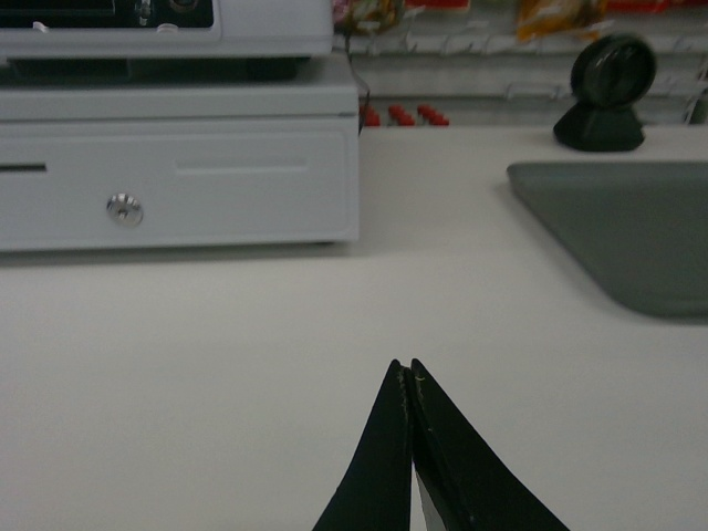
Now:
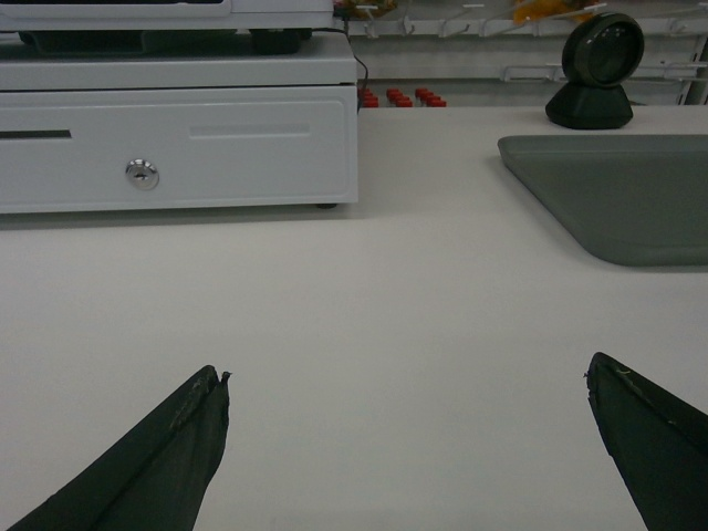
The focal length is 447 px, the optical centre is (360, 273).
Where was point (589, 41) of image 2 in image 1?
[598, 62]
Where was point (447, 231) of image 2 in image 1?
[455, 272]
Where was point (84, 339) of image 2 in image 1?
[48, 407]
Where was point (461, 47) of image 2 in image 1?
[464, 63]
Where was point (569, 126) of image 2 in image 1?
[578, 148]
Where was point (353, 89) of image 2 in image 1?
[354, 117]
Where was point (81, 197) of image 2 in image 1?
[58, 234]
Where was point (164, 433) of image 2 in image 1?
on the gripper
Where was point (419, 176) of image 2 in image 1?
[424, 205]
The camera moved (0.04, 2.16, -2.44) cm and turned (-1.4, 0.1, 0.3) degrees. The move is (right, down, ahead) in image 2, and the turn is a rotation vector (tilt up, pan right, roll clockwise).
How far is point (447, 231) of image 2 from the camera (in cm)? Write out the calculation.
Match in image 1: (455, 272)
Lens distortion: small
Corrected for the turn = (455, 272) rotated by (1.4, -0.1, -0.3) degrees = (454, 261)
Parallax in y = 261 - 231 = 30 px
Pixels from centre = 261 - 273 = -12 px
Depth = (focal length * move down - pixels from centre * move ahead) / parallax = (447 * 2.16 - (-12) * (-2.44)) / 30 = (965.52 - 29.28) / 30 = 936.24 / 30 = 31.2 cm
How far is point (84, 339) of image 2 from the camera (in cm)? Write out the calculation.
Match in image 1: (48, 407)
Lens distortion: small
Corrected for the turn = (48, 407) rotated by (1.4, -0.1, -0.3) degrees = (50, 397)
Parallax in y = 397 - 339 = 58 px
Pixels from centre = 397 - 273 = 124 px
Depth = (focal length * move down - pixels from centre * move ahead) / parallax = (447 * 2.16 - 124 * (-2.44)) / 58 = (965.52 - (-302.56)) / 58 = 1268.08 / 58 = 21.9 cm
